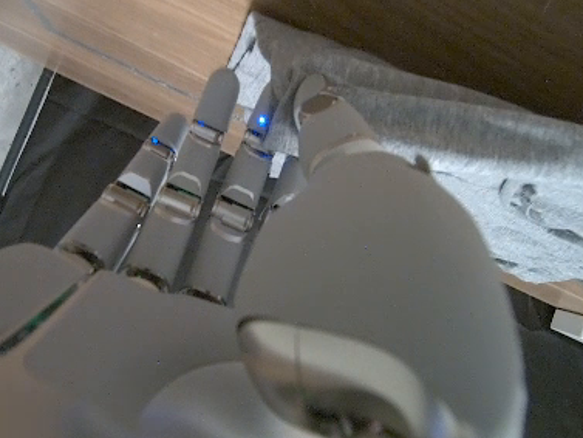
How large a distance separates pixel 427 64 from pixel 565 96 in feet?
0.23

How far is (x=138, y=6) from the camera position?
0.27 metres

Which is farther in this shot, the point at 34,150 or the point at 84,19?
the point at 34,150

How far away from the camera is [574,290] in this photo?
0.68m

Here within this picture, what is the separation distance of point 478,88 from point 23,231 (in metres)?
0.76

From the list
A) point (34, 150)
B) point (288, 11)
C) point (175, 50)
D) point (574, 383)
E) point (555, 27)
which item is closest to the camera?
point (555, 27)

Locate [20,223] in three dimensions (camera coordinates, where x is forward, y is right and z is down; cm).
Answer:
(60.5, -54.7, 1.0)

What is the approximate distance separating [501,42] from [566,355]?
953 mm

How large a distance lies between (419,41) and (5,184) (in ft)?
2.48

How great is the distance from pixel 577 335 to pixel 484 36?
0.87 m

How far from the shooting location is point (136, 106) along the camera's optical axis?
2.014ft

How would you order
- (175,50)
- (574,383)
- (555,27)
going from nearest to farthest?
(555,27)
(175,50)
(574,383)

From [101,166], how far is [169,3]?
19.66 inches

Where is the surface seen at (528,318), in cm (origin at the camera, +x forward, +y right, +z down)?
(89.2, 51.6, 20.5)

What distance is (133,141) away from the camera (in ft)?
2.19

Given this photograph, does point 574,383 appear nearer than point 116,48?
No

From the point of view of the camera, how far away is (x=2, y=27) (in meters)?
0.45

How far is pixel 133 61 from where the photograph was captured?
39.4 centimetres

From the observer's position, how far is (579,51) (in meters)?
0.18

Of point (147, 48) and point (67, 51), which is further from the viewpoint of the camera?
point (67, 51)

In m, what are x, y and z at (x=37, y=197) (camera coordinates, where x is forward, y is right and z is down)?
(0.614, -0.516, -0.040)

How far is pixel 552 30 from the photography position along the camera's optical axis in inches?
6.86

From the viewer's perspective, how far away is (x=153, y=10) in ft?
0.88
